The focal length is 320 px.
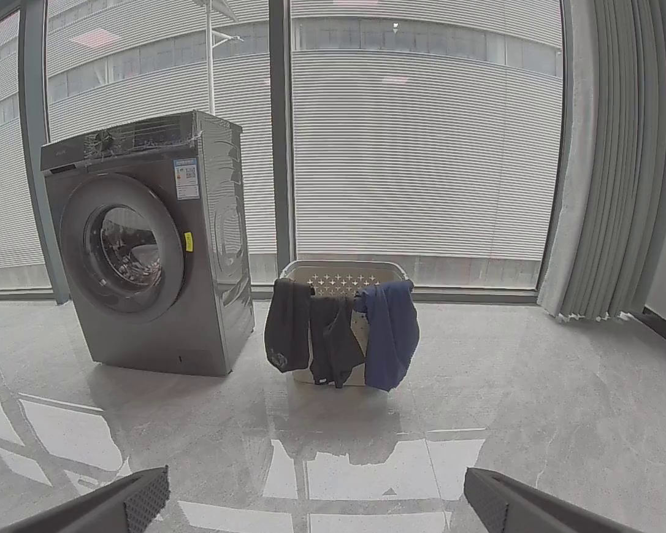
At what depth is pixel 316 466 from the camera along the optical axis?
673 millimetres

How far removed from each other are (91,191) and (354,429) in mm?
1047

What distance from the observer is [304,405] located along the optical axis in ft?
2.923

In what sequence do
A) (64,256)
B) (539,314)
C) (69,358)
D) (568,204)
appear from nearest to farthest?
(64,256) → (69,358) → (568,204) → (539,314)

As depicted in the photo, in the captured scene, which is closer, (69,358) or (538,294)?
(69,358)

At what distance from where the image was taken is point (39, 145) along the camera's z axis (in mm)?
1380

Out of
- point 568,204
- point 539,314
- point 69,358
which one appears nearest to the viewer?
point 69,358

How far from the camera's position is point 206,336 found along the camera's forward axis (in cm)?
94.4

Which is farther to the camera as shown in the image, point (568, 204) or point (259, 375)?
point (568, 204)

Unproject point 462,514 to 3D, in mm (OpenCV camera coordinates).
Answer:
(292, 524, 539)

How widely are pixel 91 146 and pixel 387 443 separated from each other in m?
1.179

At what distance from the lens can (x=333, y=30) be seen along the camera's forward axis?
136.0 centimetres

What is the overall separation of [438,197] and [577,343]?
97.3 cm

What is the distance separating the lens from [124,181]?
0.793m

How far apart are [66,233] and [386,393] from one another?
1145 millimetres

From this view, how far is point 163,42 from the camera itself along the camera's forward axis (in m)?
1.319

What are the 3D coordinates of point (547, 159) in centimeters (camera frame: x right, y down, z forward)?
(115.5, -60.1, 153.4)

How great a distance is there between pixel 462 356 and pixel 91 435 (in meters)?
1.302

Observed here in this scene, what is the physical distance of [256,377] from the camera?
1015 mm

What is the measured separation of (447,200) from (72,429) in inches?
72.35

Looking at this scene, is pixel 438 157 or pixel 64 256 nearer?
pixel 64 256

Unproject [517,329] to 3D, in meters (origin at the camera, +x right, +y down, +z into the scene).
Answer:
(0.877, 0.276, 1.377)

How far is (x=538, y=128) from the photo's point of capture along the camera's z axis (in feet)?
4.887
